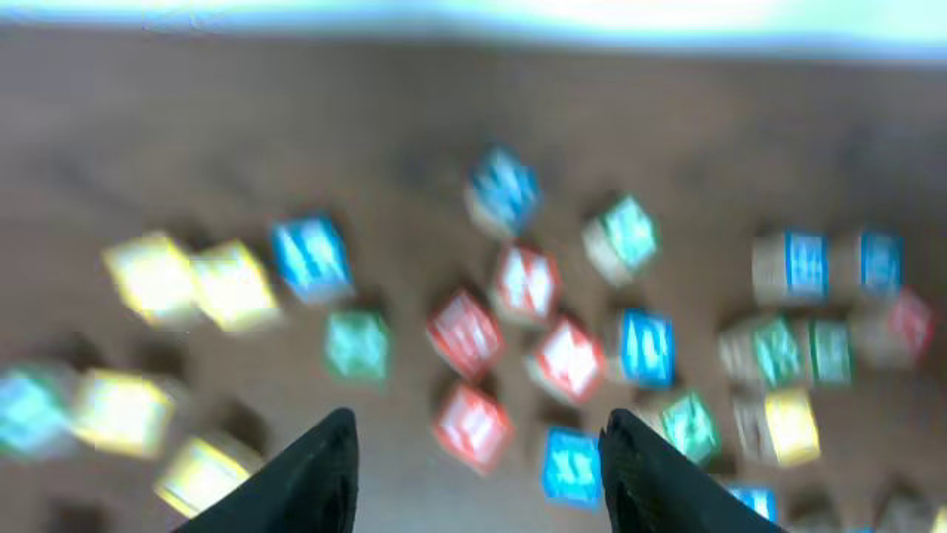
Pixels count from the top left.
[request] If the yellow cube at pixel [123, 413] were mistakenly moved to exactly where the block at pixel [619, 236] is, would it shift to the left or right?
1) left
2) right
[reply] 2
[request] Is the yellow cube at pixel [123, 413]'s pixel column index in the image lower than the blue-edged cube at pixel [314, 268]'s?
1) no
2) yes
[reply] 2
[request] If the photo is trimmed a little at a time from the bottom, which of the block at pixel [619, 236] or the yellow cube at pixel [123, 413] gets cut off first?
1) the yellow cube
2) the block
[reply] 1
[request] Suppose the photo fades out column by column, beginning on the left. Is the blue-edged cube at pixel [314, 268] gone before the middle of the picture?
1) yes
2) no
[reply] 1
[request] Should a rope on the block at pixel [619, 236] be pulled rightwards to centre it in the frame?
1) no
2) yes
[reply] 1
